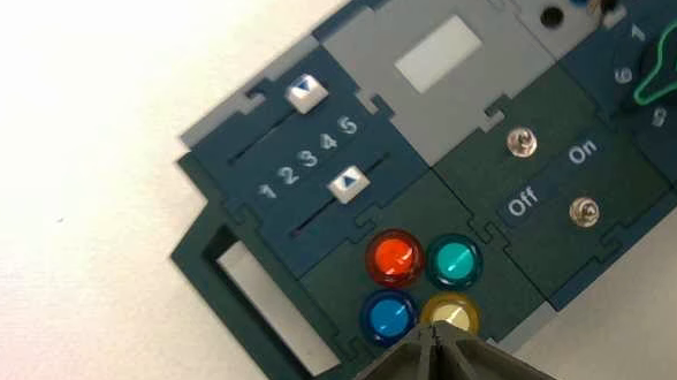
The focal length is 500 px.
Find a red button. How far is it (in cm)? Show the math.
Pixel: (396, 259)
Endpoints: (394, 229), (394, 287)
Span in pixels = 287 - 229 = 58 px
True span ~ 3.2 cm
Depth = focal length * true span / span in pixels = 500 * 3.2 / 58 = 27.6 cm
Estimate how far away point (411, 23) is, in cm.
29.8
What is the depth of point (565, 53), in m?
0.296
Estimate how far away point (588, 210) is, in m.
0.285
